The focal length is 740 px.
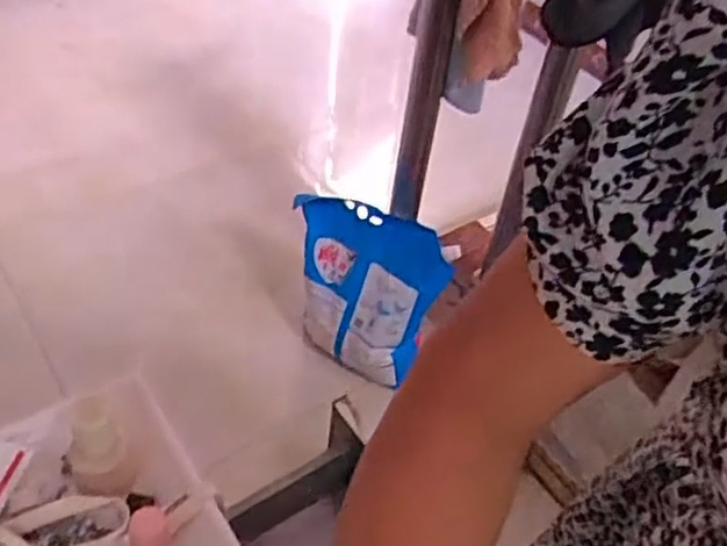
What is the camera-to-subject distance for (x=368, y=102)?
225.8 cm

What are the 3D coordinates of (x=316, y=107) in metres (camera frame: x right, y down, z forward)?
(-0.142, -0.501, 2.232)

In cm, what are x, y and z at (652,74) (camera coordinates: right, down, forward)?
(9.5, -6.5, 24.3)

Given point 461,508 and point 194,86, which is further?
point 194,86

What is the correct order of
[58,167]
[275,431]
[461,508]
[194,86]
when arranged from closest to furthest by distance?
1. [461,508]
2. [275,431]
3. [58,167]
4. [194,86]

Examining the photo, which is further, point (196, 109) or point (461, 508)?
point (196, 109)

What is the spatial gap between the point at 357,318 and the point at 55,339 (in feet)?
2.13

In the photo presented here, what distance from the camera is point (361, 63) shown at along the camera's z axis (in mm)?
2224

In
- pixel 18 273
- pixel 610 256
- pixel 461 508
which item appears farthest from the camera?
pixel 18 273

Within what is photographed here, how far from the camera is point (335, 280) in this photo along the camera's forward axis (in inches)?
54.01

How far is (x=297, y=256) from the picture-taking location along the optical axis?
178.4cm

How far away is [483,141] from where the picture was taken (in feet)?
5.60

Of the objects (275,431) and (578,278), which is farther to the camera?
(275,431)

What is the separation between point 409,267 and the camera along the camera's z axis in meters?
1.32

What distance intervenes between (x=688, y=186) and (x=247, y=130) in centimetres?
205.1

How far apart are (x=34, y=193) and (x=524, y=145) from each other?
1095 millimetres

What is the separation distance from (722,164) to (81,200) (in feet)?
5.37

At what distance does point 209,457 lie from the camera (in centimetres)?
134.3

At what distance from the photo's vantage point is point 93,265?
164.6 cm

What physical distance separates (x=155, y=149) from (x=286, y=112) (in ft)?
1.32

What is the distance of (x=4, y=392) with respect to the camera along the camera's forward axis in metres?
1.42

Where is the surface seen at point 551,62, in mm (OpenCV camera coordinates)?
(275, -309, 1081)

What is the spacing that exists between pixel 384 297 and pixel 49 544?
889mm
